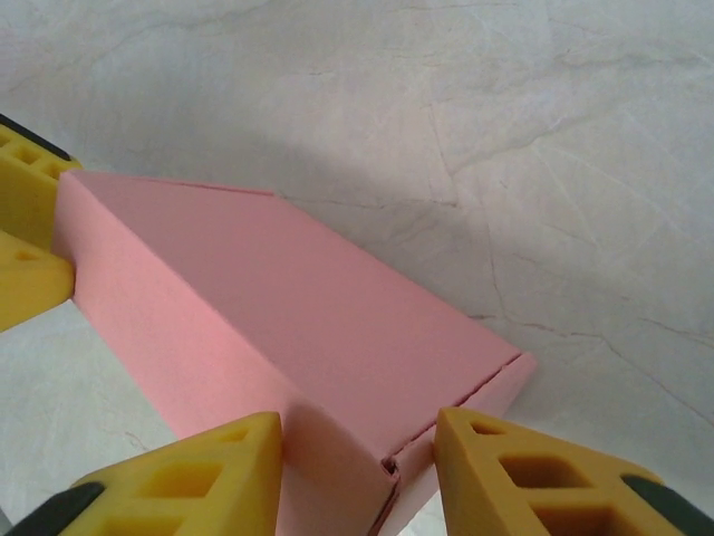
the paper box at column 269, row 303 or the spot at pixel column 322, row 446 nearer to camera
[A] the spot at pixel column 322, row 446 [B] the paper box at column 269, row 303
[A]
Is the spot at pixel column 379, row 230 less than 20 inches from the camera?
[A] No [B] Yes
[B]
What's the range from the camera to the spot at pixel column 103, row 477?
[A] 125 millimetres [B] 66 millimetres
[B]
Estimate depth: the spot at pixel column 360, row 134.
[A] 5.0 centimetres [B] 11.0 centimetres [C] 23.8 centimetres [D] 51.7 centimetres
[C]
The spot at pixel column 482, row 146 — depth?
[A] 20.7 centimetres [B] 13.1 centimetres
[A]
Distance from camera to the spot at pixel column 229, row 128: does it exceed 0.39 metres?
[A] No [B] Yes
[A]
